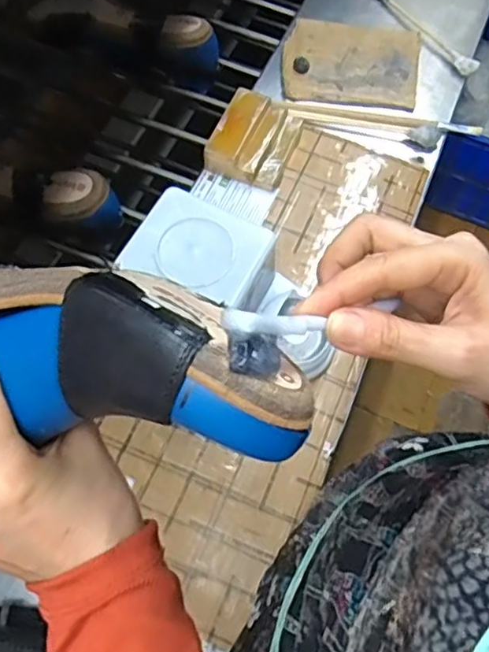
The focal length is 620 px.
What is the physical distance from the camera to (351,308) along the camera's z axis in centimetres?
25.9

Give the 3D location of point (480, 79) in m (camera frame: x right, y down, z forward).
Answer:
(0.538, -0.565, 1.307)

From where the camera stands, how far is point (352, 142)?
0.685 metres

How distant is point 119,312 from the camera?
226 millimetres

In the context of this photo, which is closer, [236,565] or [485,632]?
[485,632]

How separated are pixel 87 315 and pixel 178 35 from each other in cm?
61.3

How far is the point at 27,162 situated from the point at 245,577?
0.772m

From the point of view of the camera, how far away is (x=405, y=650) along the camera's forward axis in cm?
19.2

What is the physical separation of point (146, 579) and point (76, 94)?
88.8 centimetres

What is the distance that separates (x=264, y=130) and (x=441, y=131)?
21.5 centimetres

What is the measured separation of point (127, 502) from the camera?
30.0 cm

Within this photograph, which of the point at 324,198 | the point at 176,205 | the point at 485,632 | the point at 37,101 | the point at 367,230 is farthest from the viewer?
the point at 37,101

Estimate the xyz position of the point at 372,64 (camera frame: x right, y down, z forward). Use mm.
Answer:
(162, -332, 732)

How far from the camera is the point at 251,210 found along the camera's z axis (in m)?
0.658

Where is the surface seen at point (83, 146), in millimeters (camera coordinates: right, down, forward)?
(-269, -306, 1025)

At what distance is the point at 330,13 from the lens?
0.829 metres

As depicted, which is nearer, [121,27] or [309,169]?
[309,169]

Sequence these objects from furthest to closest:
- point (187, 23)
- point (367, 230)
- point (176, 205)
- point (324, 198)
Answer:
point (187, 23) > point (324, 198) > point (176, 205) > point (367, 230)

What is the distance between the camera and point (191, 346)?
0.720ft

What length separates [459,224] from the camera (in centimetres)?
156.2

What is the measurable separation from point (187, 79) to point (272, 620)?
0.629 metres

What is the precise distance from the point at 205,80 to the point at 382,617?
0.697 metres

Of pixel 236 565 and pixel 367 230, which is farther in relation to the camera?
pixel 236 565
